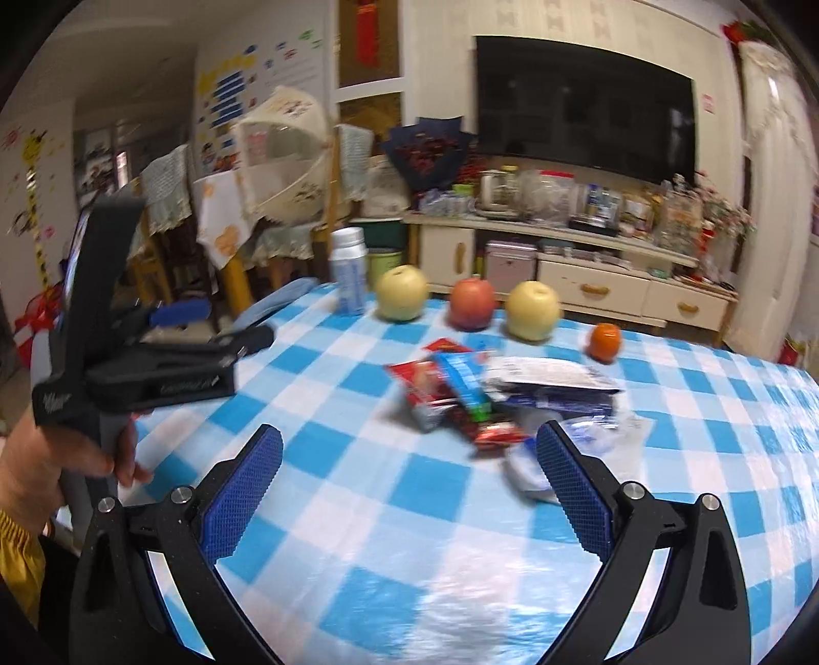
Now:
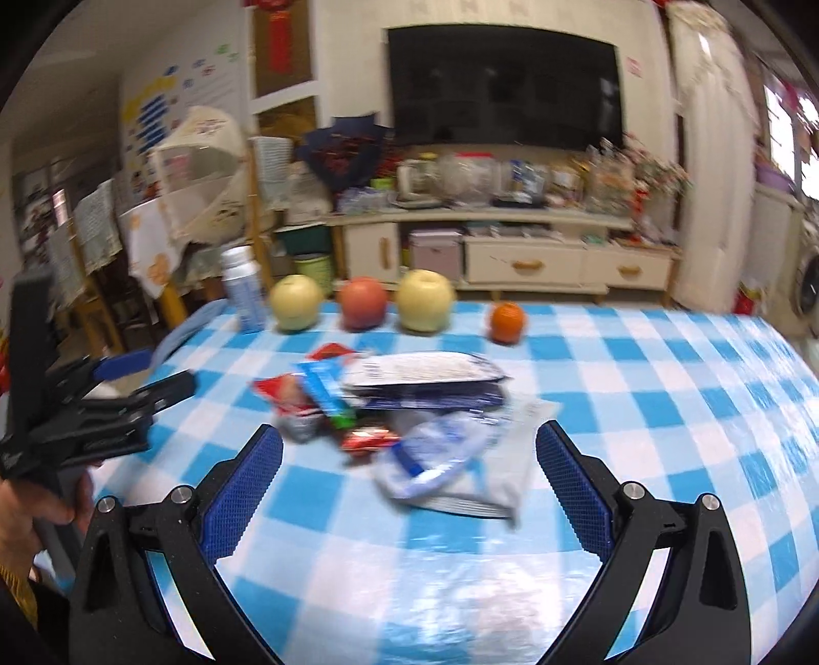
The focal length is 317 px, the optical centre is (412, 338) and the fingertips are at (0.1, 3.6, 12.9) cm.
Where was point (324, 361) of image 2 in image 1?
[454, 354]
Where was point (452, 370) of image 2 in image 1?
[575, 377]
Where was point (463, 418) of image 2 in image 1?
[588, 422]
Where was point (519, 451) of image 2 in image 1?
[629, 456]
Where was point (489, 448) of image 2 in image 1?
[607, 452]
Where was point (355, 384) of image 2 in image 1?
[501, 380]
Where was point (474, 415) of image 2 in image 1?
[598, 420]
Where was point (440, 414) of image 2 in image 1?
[565, 417]
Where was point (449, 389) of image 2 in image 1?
[572, 394]
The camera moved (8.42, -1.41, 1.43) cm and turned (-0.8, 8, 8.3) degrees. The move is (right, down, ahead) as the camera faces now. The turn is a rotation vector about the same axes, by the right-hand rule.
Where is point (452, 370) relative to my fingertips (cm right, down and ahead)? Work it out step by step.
Same point in image 1: (575, 377)
Lens distortion: too large to triangulate
Depth by eye ≈ 27.6 cm
Right of the camera = (x - centre x) × depth / focal length = (452 - 412) × 27.6 / 317 = 3.5 cm
Down from the camera = (y - centre y) × depth / focal length = (370 - 338) × 27.6 / 317 = 2.8 cm
Offset = (right, down, depth) - fingertips = (3.5, 2.8, 27.6) - (0.1, 3.6, 12.9) = (3.4, -0.8, 14.7) cm
Would closing now pinch that exact spot? no
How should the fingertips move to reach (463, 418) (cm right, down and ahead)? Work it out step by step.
Same point in image 1: (588, 422)
Lens distortion: too large to triangulate
Depth by eye ≈ 23.9 cm
Right of the camera ≈ 4.0 cm
Down from the camera ≈ 6.2 cm
Offset = (right, down, depth) - fingertips = (4.0, 6.2, 23.9) - (0.1, 3.6, 12.9) = (3.9, 2.6, 11.0) cm
Would closing now pinch that exact spot? no
